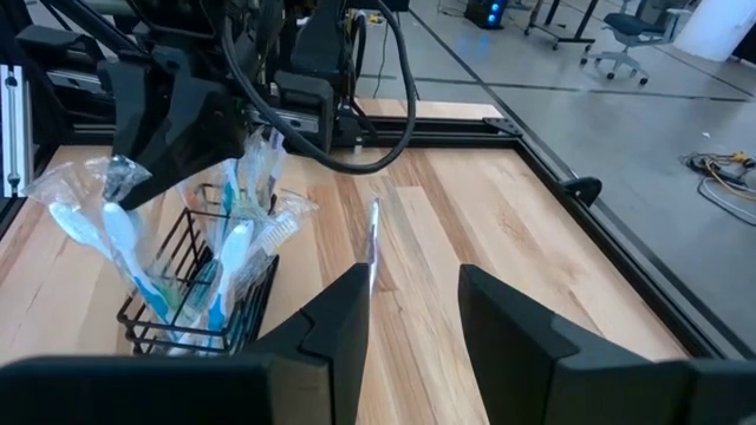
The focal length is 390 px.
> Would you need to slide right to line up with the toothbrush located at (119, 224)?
no
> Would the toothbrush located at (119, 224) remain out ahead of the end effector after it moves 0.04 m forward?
yes
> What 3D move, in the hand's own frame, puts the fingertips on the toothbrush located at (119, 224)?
left: 0.150 m, down: 0.023 m, forward: 0.094 m
